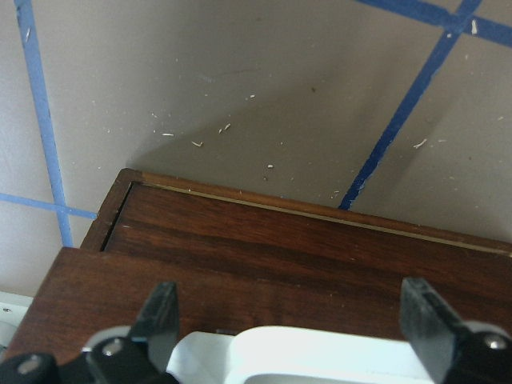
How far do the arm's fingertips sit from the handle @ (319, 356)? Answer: around 0.054 m
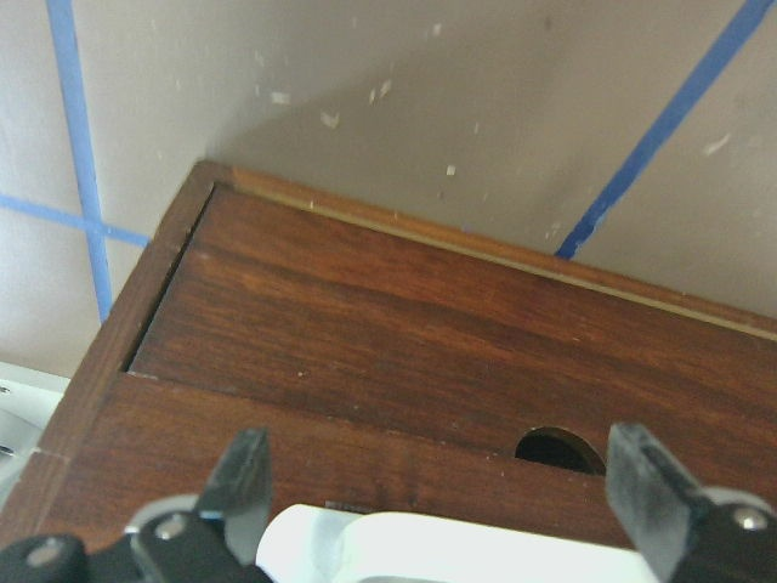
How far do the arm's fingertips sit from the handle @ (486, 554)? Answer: around 0.047 m
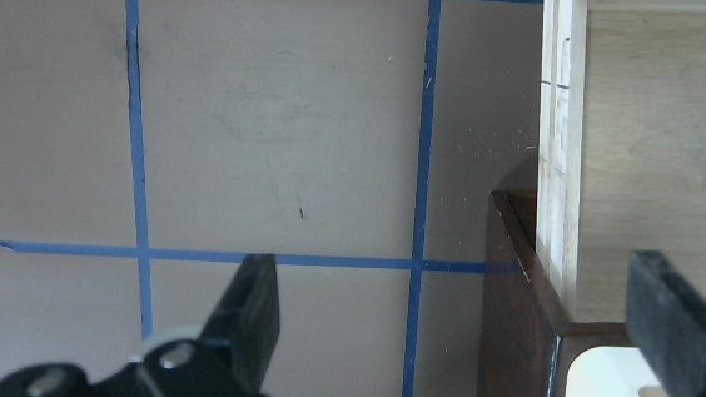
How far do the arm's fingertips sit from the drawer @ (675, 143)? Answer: around 0.261 m
